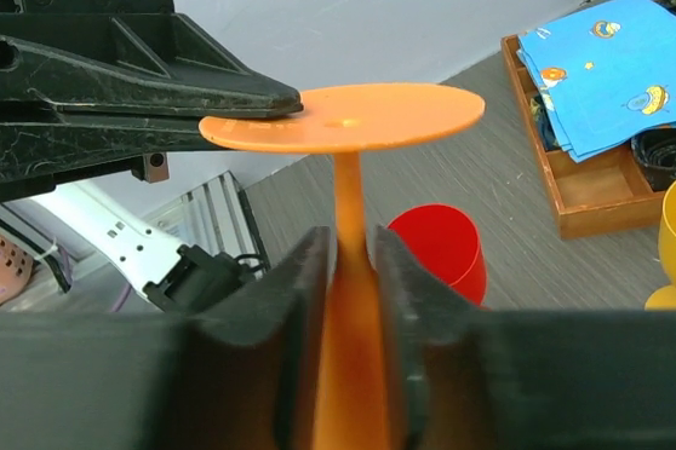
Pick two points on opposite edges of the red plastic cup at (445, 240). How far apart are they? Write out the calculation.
Real span ≈ 8.2 cm
Opposite edges: (413, 208), (486, 281)
Span in pixels = √((486 − 413)² + (281 − 208)²) = 103 px
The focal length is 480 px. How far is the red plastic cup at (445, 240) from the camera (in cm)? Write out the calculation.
Distance from the camera = focal length × real span / span in pixels = 480 × 8.2 / 103 = 38.2 cm
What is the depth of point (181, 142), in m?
0.137
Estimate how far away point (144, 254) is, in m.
0.454
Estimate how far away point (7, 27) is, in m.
0.142
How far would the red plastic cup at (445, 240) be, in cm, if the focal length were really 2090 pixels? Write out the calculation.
Distance from the camera = focal length × real span / span in pixels = 2090 × 8.2 / 103 = 166.4 cm
